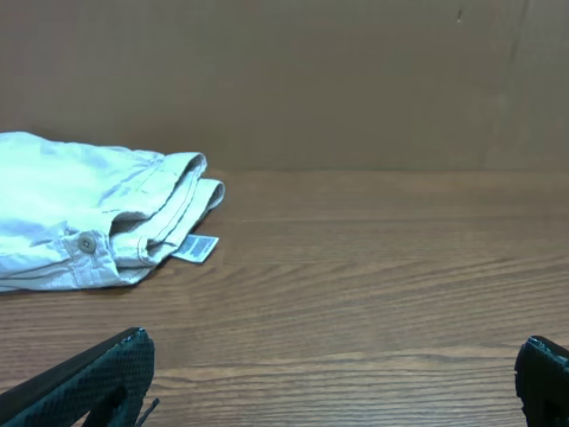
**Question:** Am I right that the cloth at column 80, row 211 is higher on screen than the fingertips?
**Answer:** yes

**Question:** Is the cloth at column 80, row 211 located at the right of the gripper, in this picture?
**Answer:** no

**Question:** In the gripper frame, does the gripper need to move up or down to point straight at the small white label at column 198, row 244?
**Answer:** down

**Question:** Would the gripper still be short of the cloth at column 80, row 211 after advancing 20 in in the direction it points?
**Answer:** no

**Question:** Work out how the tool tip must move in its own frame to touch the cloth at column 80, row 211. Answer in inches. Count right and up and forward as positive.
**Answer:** -10.2, -3.7, 10.9

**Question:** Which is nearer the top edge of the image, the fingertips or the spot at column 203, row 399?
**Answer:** the fingertips

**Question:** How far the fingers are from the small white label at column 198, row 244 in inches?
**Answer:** 13.8

